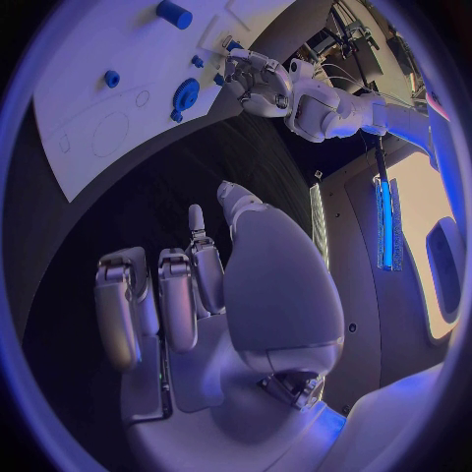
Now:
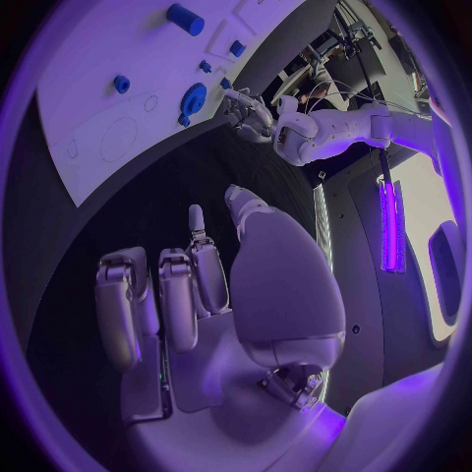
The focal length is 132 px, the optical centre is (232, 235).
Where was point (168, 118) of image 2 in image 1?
[161, 113]
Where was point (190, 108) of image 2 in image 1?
[182, 104]
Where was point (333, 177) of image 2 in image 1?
[330, 176]
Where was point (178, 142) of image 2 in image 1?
[172, 138]
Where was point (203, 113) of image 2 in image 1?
[196, 109]
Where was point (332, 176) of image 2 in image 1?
[328, 175]
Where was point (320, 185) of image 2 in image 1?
[316, 184]
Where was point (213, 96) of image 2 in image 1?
[207, 92]
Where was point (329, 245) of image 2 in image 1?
[325, 242]
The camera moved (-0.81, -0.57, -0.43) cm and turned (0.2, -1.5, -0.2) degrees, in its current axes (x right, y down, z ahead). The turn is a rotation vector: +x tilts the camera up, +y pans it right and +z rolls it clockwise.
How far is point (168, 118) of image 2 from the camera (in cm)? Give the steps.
In image 1: (161, 113)
Lens distortion: too large to triangulate
Estimated depth ≈ 19.3 cm
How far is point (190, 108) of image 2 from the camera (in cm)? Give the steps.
In image 1: (182, 104)
Lens distortion: too large to triangulate
Estimated depth ≈ 20.3 cm
